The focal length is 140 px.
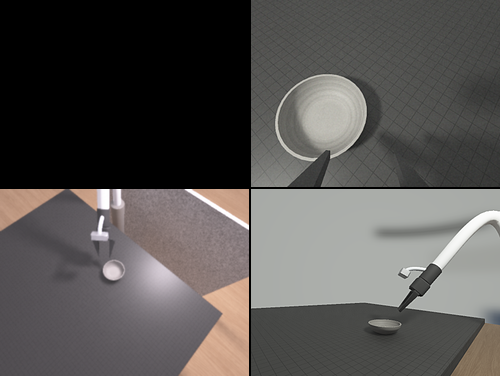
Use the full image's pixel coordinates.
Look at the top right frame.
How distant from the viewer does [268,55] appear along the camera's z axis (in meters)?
0.240

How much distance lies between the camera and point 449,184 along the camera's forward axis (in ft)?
0.566

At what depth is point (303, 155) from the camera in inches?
5.79

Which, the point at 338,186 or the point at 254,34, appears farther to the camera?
the point at 254,34

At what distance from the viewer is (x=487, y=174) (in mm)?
181

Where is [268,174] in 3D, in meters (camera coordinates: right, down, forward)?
(-0.128, 0.097, 0.159)

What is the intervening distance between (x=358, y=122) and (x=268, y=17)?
311 millimetres

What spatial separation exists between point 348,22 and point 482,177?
1.069 feet

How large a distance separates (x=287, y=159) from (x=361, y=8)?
32.2 cm

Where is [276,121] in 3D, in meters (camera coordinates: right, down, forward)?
(-0.119, 0.033, 0.159)

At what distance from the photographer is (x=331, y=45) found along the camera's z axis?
261 millimetres

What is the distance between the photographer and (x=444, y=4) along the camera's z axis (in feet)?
1.106

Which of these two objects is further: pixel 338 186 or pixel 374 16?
pixel 374 16

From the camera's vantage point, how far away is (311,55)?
246 millimetres

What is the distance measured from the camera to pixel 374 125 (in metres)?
0.196

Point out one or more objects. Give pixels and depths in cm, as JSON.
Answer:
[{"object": "bowl", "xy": [320, 116], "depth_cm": 19.2}]

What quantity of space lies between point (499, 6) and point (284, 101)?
47.1 cm
